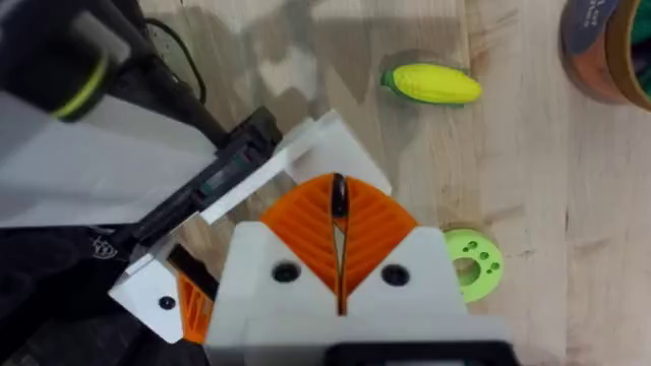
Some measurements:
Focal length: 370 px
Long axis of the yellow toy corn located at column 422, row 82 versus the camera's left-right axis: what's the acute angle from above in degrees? Around 6°.
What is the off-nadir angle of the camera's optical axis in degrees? Around 21°.
